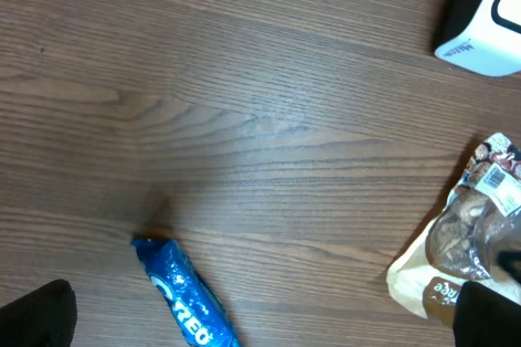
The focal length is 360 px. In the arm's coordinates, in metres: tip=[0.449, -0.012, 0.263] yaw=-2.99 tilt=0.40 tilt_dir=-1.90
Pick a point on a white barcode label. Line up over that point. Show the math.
White barcode label: pixel (497, 185)
Going straight down, the gripper lands at: (207, 181)
Gap right in the picture: about 0.313 m
Gap up in the picture: about -0.005 m
Picture right, in the arm's axes = (cos(yaw), sin(yaw)) = (cos(-2.99), sin(-2.99)) = (-0.989, -0.151)
Picture up, in the arm's axes = (-sin(yaw), cos(yaw)) = (0.151, -0.989)
Move = gap right * picture right + gap up * picture up = 0.313 * (-0.989, -0.151) + (-0.005) * (0.151, -0.989) = (-0.310, -0.042) m
Target = tip + move = (0.449, -0.012) + (-0.310, -0.042) = (0.139, -0.054) m
Length of the move = sqrt((-0.310)^2 + (-0.042)^2) = 0.313 m
Lined up before moving (within 0.02 m)? 0.313 >= 0.02, so no
